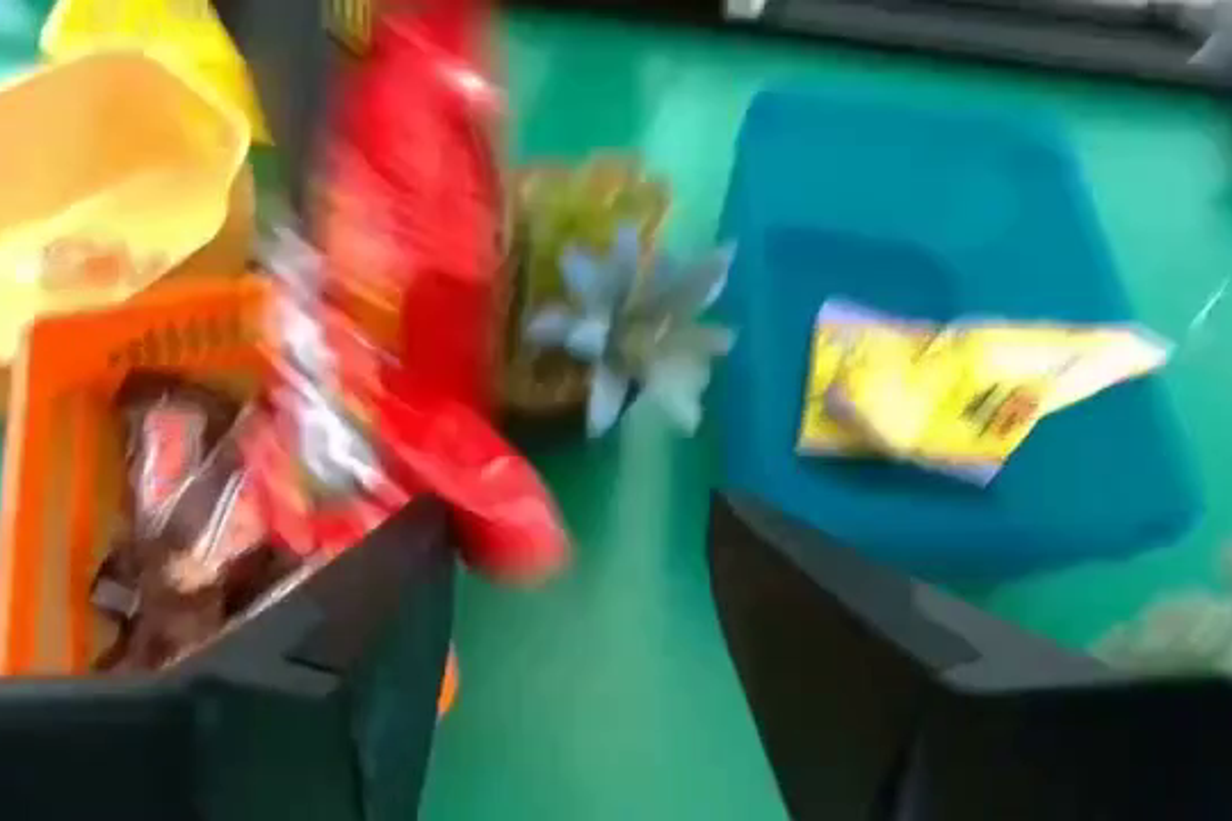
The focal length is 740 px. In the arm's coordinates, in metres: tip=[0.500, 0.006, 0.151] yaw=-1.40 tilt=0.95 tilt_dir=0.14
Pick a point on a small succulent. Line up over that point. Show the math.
Small succulent: pixel (628, 329)
Spot straight below the gripper: (520, 727)
Error right in the image ≈ 0.027 m
Error up in the image ≈ 0.090 m
Image right, in the arm's axes = (cos(yaw), sin(yaw)) = (cos(-1.40), sin(-1.40)) = (0.170, -0.985)
Image up, in the arm's axes = (-sin(yaw), cos(yaw)) = (0.985, 0.170)
Move = error right * image right + error up * image up = 0.027 * (0.170, -0.985) + 0.090 * (0.985, 0.170) = (0.093, -0.011) m
Goal = tip + move = (0.500, 0.006) + (0.093, -0.011) = (0.593, -0.005) m
Distance to move = sqrt(0.093^2 + (-0.011)^2) = 0.094 m
Lined up already (within 0.02 m)? 0.094 >= 0.02, so no
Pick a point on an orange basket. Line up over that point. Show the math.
Orange basket: pixel (181, 329)
Spot straight below the gripper: (520, 727)
Error right in the image ≈ -0.118 m
Error up in the image ≈ 0.118 m
Image right, in the arm's axes = (cos(yaw), sin(yaw)) = (cos(-1.40), sin(-1.40)) = (0.170, -0.985)
Image up, in the arm's axes = (-sin(yaw), cos(yaw)) = (0.985, 0.170)
Move = error right * image right + error up * image up = -0.118 * (0.170, -0.985) + 0.118 * (0.985, 0.170) = (0.096, 0.136) m
Goal = tip + move = (0.500, 0.006) + (0.096, 0.136) = (0.596, 0.142) m
Distance to move = sqrt(0.096^2 + 0.136^2) = 0.166 m
Lined up already (within 0.02 m)? 0.166 >= 0.02, so no
